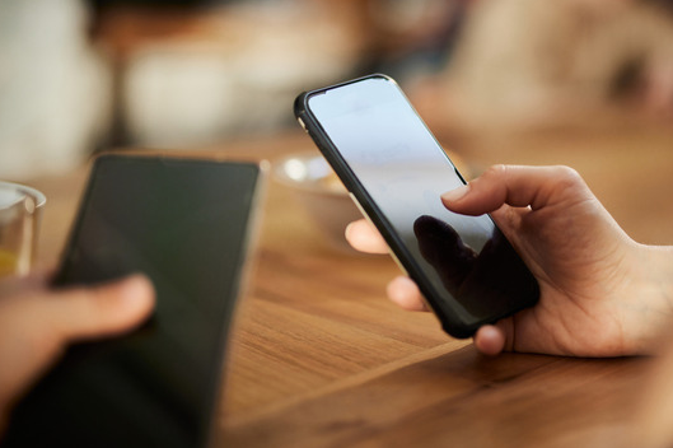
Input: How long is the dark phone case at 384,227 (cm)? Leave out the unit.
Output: 14.2
